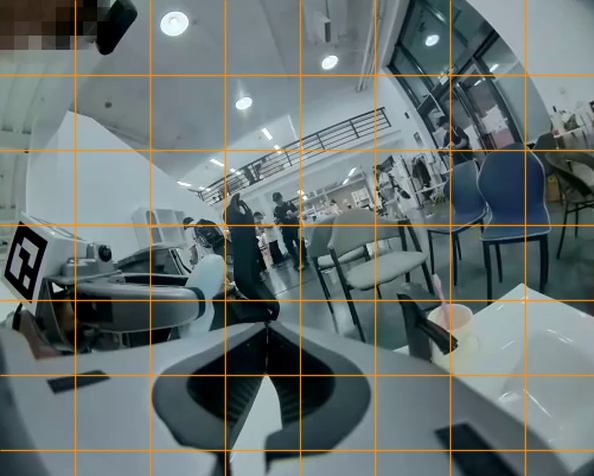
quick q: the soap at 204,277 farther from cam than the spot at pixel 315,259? Nope.
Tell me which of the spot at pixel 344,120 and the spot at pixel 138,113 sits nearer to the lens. Of the two, the spot at pixel 344,120 and the spot at pixel 138,113, the one nearest the camera is the spot at pixel 138,113.
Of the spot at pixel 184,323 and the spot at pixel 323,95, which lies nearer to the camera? Between the spot at pixel 184,323 and the spot at pixel 323,95, the one more in the foreground is the spot at pixel 184,323.
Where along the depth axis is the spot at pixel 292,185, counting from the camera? Relative to the camera, the spot at pixel 292,185 sits at a depth of 5.90 meters.
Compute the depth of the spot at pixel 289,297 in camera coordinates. The camera sees the spot at pixel 289,297 at a depth of 2.27 meters.
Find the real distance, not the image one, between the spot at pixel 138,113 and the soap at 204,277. Measured point to point, the spot at pixel 138,113 and the soap at 204,277 are 6.52 meters apart.
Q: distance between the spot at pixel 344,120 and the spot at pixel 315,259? Measured point to point, the spot at pixel 344,120 and the spot at pixel 315,259 are 5.80 meters apart.
